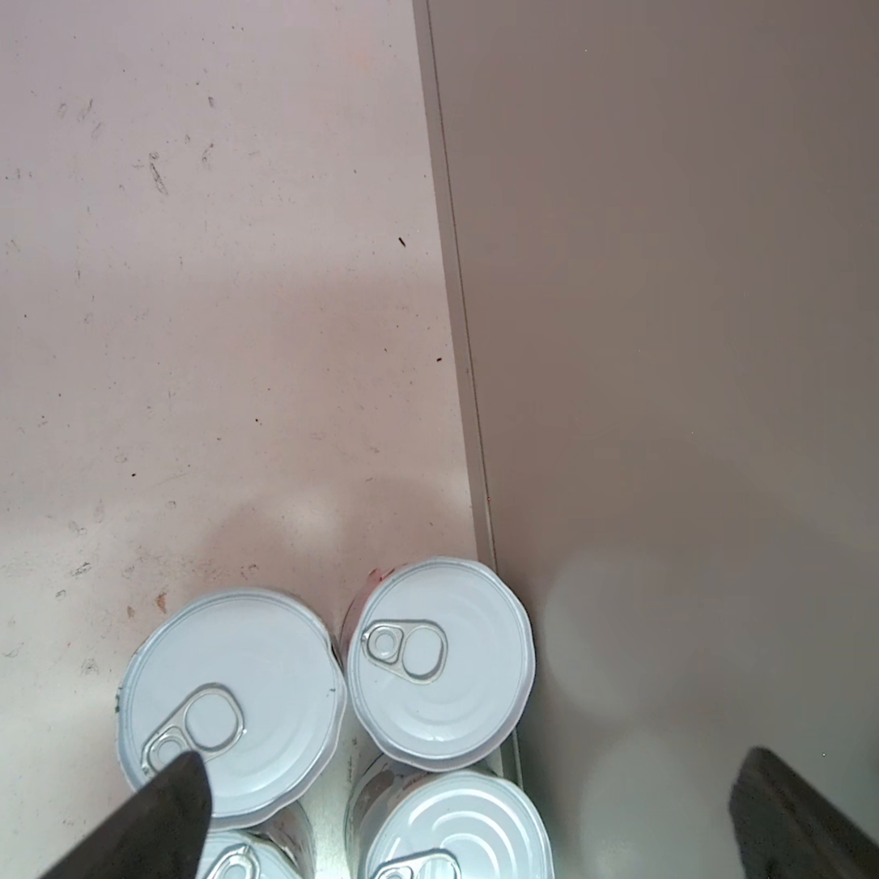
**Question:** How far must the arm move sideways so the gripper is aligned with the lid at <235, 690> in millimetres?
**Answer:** 81 left

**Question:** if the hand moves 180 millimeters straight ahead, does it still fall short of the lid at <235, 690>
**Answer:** No

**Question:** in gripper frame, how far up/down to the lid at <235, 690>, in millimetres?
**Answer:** 60 down

